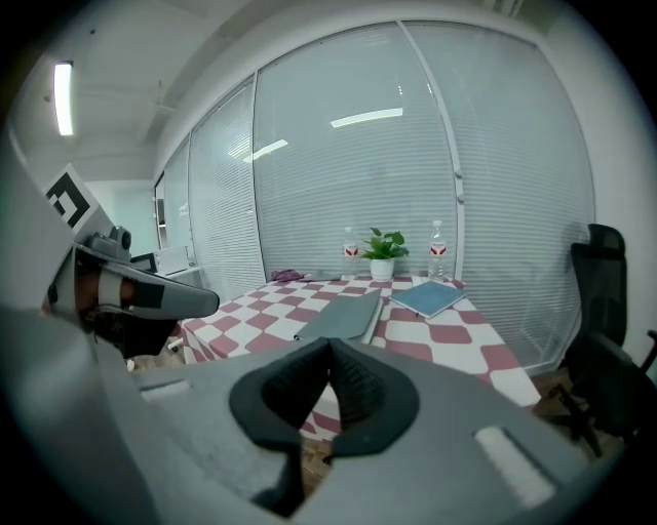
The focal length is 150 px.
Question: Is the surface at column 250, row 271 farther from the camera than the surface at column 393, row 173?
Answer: Yes.

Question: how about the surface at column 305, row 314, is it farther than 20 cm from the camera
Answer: Yes.

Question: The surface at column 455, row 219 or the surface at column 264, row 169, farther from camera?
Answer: The surface at column 264, row 169.

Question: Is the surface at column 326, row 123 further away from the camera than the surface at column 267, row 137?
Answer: No.

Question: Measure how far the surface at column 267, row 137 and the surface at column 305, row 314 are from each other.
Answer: 105.2 cm.

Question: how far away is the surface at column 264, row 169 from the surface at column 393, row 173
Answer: 75.1 cm.

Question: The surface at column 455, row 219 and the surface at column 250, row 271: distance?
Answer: 123.2 cm.

